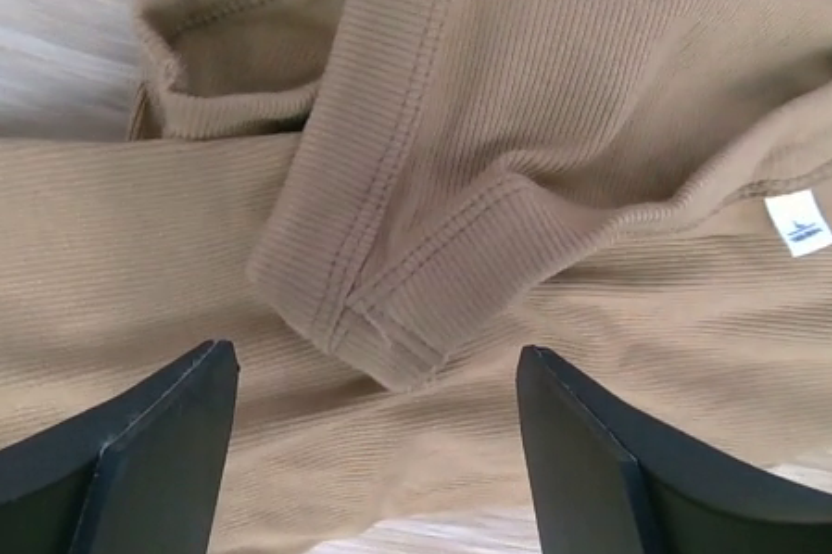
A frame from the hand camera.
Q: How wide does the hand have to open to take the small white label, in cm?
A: 1.2
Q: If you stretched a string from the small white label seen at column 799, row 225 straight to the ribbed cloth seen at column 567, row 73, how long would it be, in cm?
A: 7.2
